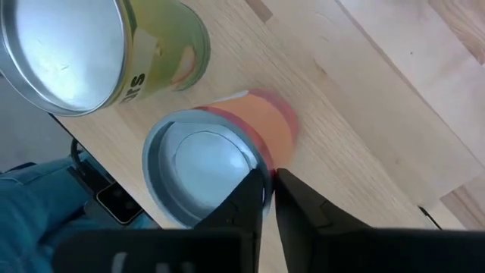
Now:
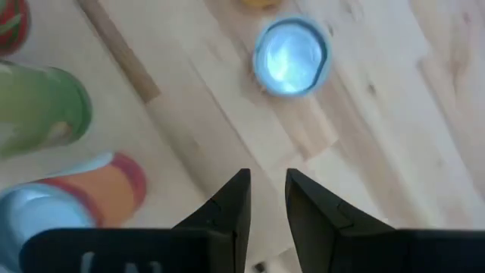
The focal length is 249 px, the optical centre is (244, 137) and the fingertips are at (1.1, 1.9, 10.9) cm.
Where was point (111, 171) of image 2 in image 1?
[255, 99]
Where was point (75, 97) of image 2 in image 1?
[194, 21]
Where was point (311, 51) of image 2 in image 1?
out of view
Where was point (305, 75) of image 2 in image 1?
out of view
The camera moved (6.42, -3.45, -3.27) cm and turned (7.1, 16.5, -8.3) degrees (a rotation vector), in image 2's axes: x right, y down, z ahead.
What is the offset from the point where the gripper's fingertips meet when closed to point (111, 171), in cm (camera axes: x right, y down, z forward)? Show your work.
In image 1: (255, 99)
Lens distortion: small
With the camera's turn undone = (255, 99) rotated by (-7.1, -16.5, 8.3) degrees = (186, 126)
Parallax in x = 186 - 111 = 75 px
Pixels from centre = 186 - 244 = -58 px
Depth = (focal length × move right - pixels from centre × move ahead) / parallax = (249 × 6.42 - (-58) × (-3.27)) / 75 = (1598.58 - 189.66) / 75 = 1408.92 / 75 = 18.8 cm
Right of the camera = (x - centre x) × depth / focal length = (111 - 244) × 18.8 / 249 = -10.0 cm
Down from the camera = (y - centre y) × depth / focal length = (171 - 137) × 18.8 / 249 = 2.6 cm
Offset = (right, down, depth) - fingertips = (-10.0, 2.6, 18.8) - (1.1, 1.9, 10.9) = (-11.1, 0.7, 7.9) cm
Would closing now pinch that exact spot? no
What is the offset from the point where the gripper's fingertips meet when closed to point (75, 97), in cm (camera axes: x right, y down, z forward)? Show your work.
In image 1: (194, 21)
Lens distortion: small
With the camera's turn undone = (194, 21) rotated by (-7.1, -16.5, 8.3) degrees = (134, 36)
Parallax in y = 36 - 97 = -61 px
Pixels from centre = 36 - 137 = -101 px
Depth = (focal length × move down - pixels from centre × move ahead) / parallax = (249 × (-3.45) - (-101) × (-3.27)) / (-61) = (-859.05 - 330.27) / (-61) = -1189.32 / (-61) = 19.5 cm
Right of the camera ≈ -13.4 cm
Down from the camera ≈ -3.2 cm
Offset = (right, down, depth) - fingertips = (-13.4, -3.2, 19.5) - (1.1, 1.9, 10.9) = (-14.5, -5.1, 8.6) cm
Would closing now pinch that exact spot? no
